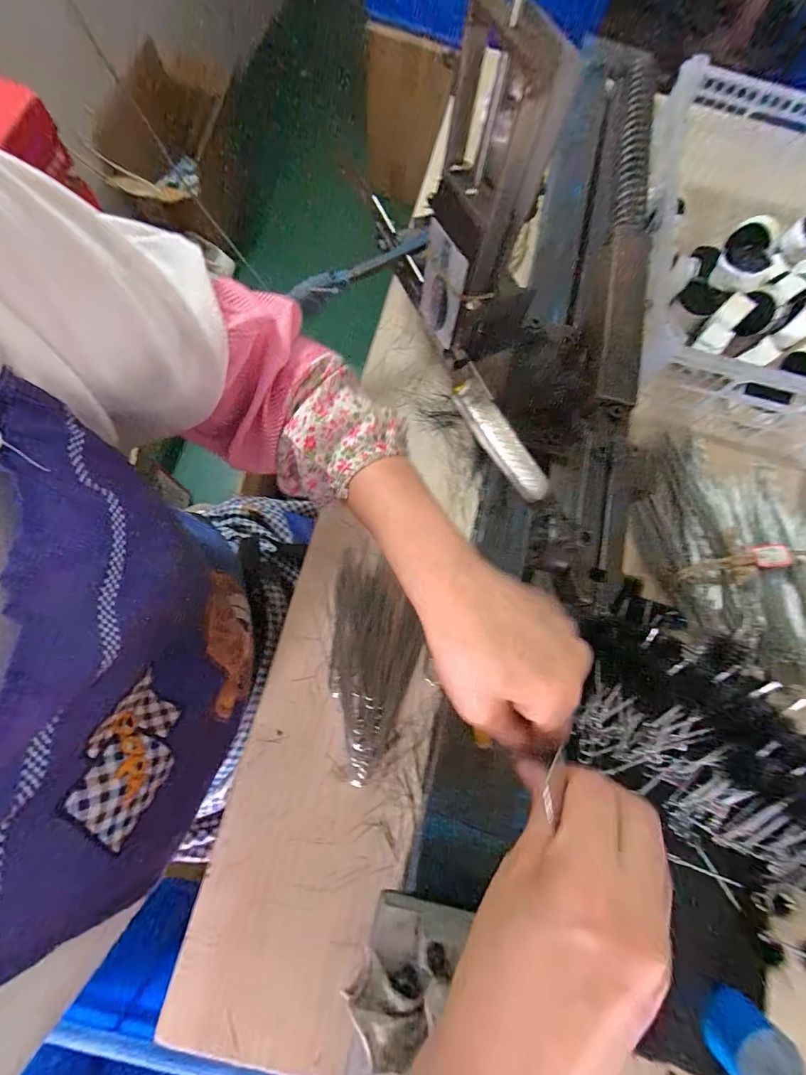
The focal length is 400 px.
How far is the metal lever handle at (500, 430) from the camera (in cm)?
23.9
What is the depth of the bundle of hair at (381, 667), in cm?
37.7
